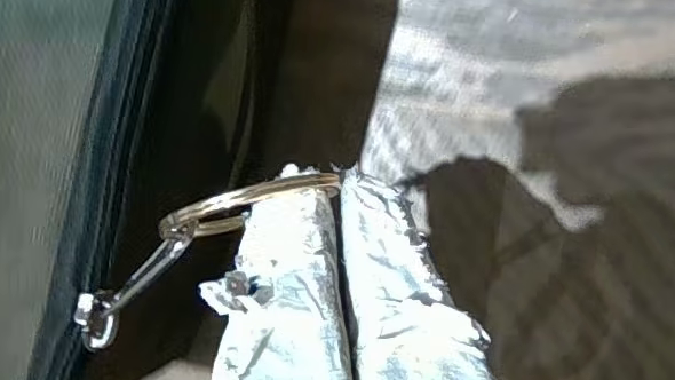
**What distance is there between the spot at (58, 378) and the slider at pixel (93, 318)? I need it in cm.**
1.6

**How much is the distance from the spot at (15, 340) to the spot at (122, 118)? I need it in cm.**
5.2

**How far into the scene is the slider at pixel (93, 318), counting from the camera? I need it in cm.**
14.3

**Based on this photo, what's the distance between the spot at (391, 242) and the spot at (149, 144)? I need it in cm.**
6.9

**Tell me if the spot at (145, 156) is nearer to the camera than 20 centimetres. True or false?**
True.

